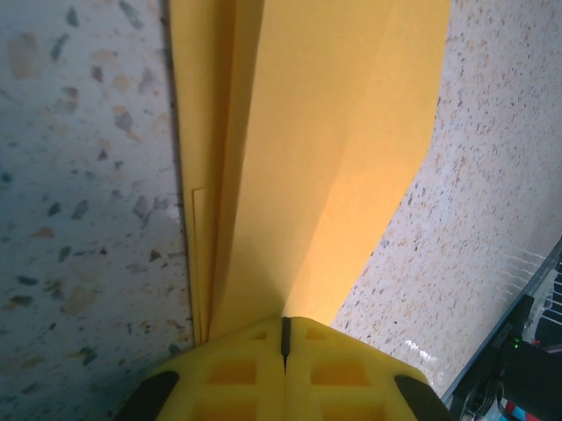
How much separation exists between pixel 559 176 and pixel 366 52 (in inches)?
14.05

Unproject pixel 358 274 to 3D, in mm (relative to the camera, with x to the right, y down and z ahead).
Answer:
(26, 22, 115)

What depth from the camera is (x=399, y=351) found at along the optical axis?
16.7cm

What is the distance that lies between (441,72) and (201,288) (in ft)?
0.333

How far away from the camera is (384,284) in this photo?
0.433 feet

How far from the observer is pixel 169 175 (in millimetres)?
59

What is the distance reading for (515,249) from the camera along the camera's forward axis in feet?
0.958

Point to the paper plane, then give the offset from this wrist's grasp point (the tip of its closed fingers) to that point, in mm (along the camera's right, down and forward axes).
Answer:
(306, 158), offset (5, -46, -16)

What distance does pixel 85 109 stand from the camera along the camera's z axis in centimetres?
4.8

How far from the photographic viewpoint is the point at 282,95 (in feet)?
0.217

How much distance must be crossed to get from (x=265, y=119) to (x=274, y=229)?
0.082 feet

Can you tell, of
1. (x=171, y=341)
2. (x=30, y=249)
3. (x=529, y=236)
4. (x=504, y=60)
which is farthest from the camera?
(x=529, y=236)

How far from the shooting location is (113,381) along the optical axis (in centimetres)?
6.4

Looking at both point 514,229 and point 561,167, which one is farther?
point 561,167

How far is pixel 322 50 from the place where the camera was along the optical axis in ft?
0.228

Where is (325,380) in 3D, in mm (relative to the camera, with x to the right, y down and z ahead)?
(9, 36, 71)

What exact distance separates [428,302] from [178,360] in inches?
5.71

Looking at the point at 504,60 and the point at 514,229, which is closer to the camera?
the point at 504,60
